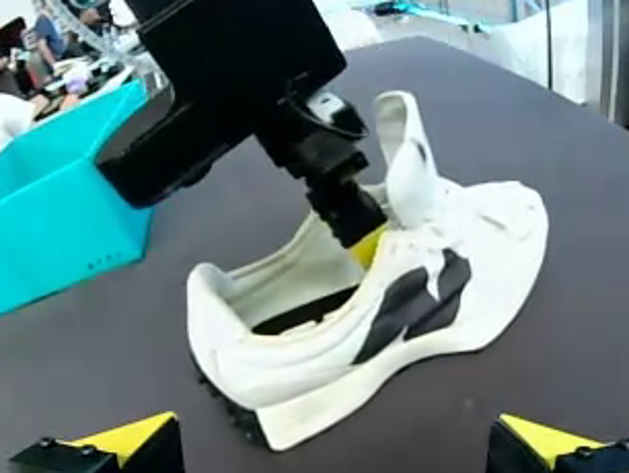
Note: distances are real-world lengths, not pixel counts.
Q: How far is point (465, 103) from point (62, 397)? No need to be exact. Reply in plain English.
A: The Euclidean distance from point (465, 103) to point (62, 397) measures 0.64 meters.
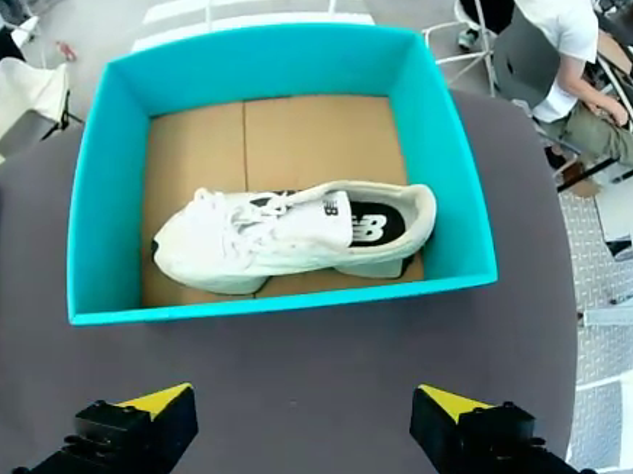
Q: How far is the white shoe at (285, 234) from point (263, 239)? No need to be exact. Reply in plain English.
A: The Euclidean distance from the white shoe at (285, 234) to point (263, 239) measures 0.02 meters.
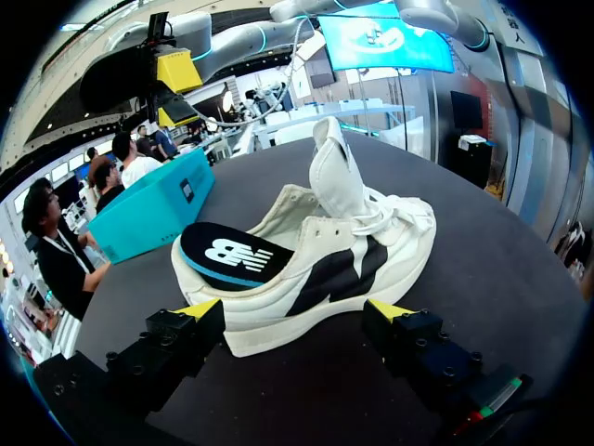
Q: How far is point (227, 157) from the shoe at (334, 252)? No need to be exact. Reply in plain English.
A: The Euclidean distance from point (227, 157) to the shoe at (334, 252) measures 2.62 meters.
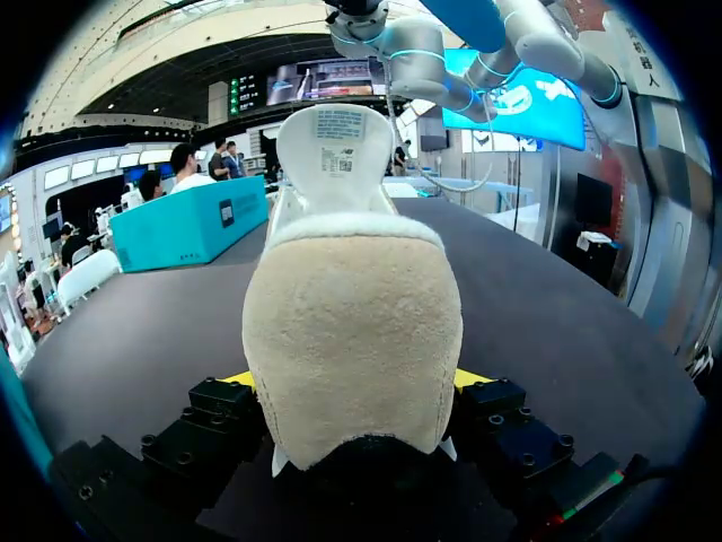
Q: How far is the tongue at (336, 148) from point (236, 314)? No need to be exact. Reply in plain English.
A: The Euclidean distance from the tongue at (336, 148) to point (236, 314) measures 0.19 meters.
